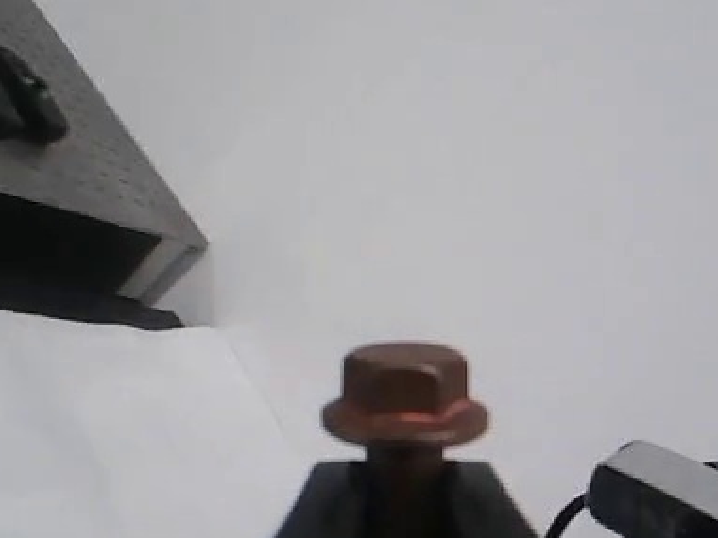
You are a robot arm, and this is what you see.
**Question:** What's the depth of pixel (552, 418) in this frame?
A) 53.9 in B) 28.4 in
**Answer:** B) 28.4 in

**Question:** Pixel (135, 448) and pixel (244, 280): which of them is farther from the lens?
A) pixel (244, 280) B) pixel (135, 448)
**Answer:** A) pixel (244, 280)

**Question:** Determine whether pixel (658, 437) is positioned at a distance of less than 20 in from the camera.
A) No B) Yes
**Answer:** A) No

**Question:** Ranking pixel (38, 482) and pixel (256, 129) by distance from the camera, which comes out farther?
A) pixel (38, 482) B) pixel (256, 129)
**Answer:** B) pixel (256, 129)

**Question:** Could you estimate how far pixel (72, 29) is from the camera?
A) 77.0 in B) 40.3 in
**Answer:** B) 40.3 in

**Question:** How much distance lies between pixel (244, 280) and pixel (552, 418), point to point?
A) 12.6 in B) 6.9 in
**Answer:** A) 12.6 in

